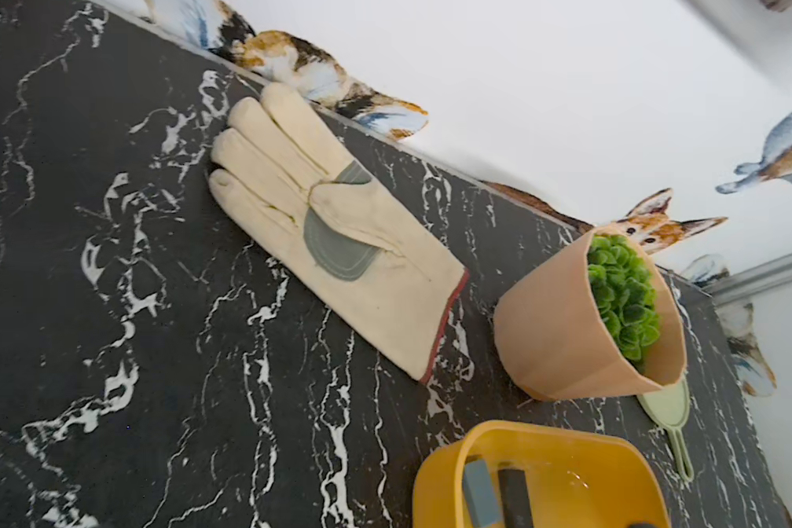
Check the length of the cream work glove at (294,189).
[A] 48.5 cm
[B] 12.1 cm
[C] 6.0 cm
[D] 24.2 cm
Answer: [D] 24.2 cm
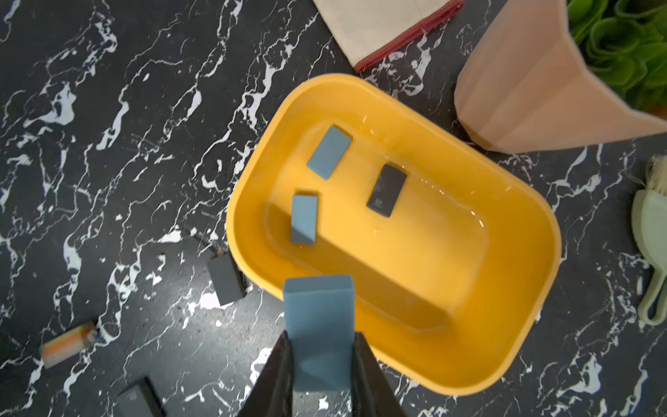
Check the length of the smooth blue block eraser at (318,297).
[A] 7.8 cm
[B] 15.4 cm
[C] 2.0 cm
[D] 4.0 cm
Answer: [D] 4.0 cm
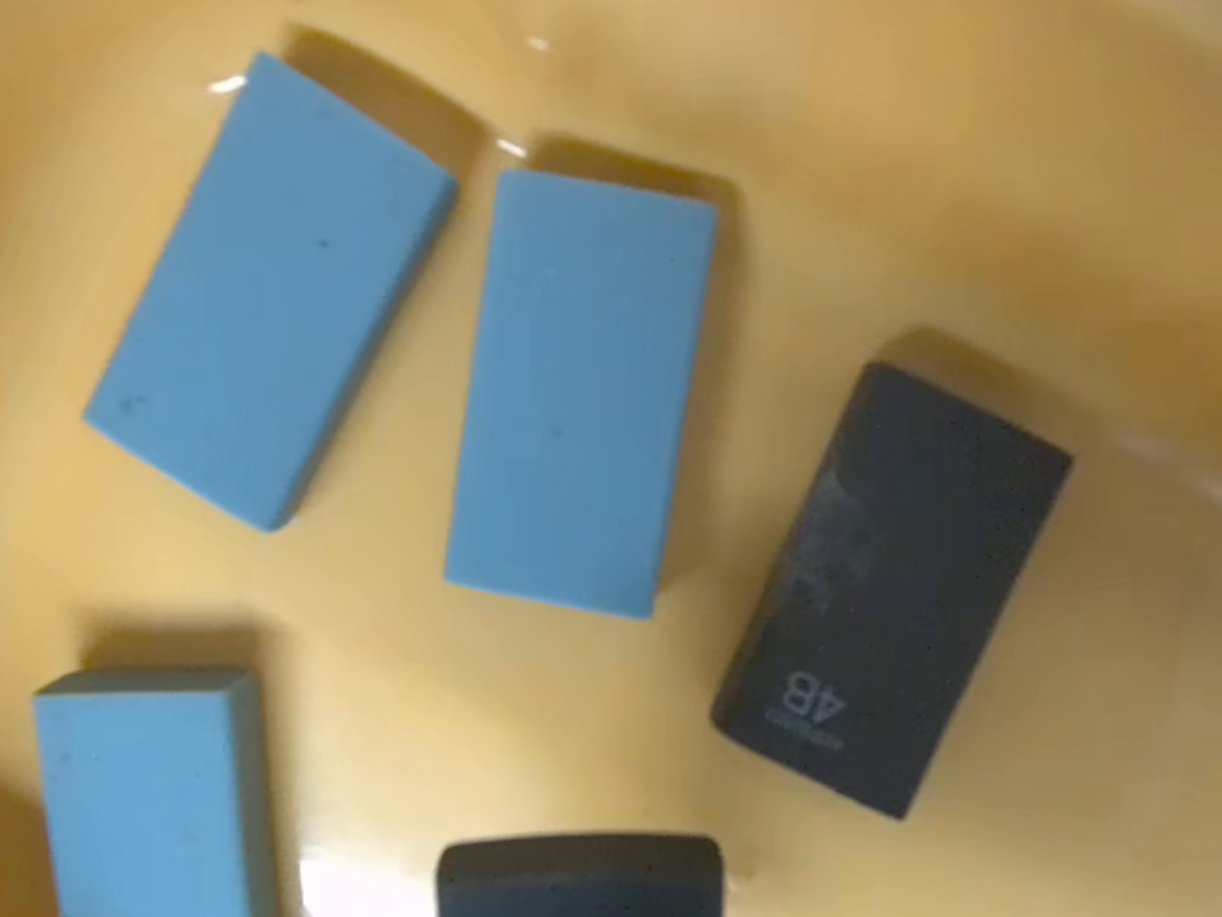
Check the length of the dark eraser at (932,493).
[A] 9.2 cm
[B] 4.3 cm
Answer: [B] 4.3 cm
